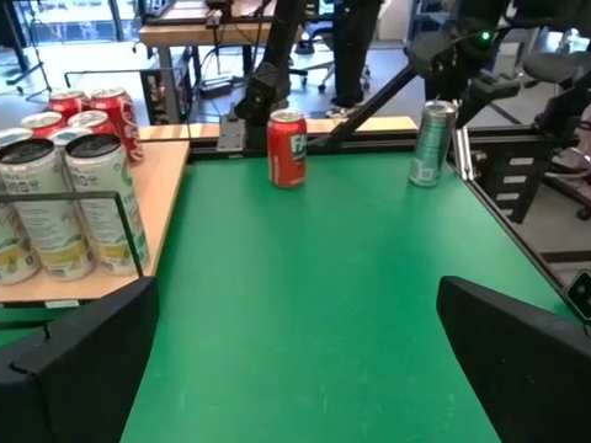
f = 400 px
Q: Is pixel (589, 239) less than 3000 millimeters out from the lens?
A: yes
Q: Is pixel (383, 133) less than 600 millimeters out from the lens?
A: no
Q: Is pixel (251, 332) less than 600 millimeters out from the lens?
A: yes
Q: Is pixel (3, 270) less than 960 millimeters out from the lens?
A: yes
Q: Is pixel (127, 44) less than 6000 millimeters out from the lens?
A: yes
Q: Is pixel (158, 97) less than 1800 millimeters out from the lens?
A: no
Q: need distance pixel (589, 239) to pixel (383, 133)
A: 1533 millimeters
